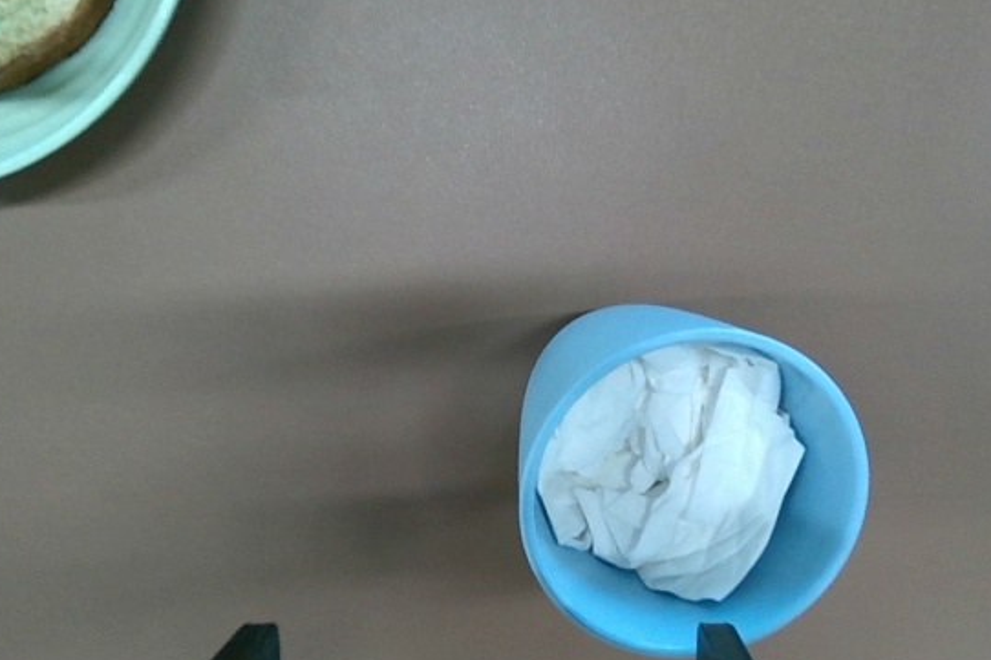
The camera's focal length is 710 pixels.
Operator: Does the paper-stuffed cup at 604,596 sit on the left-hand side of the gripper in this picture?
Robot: no
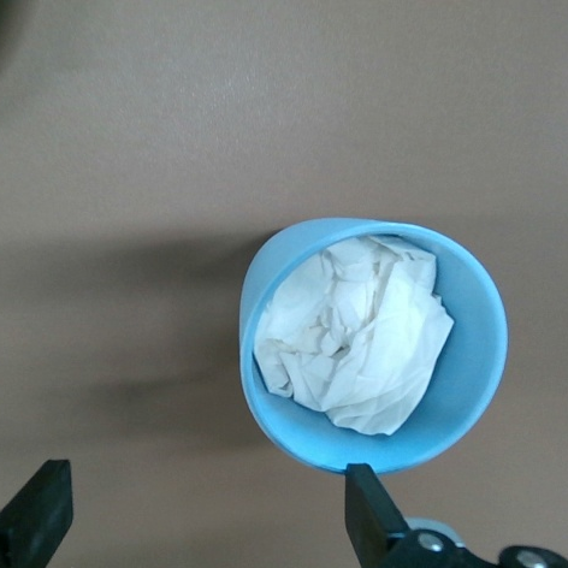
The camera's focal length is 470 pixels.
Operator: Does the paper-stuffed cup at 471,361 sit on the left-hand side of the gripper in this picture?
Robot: no
